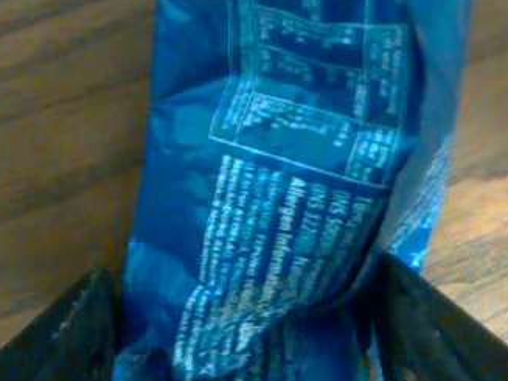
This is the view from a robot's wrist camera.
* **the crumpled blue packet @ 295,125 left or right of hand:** Right
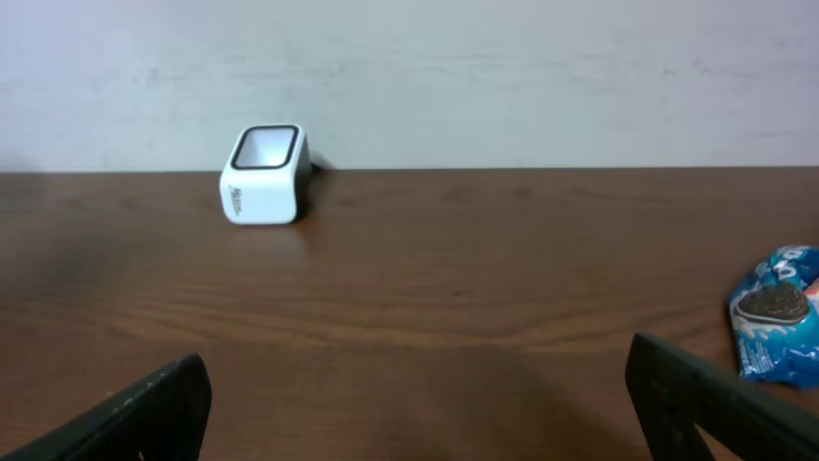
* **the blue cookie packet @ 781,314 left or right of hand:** Right
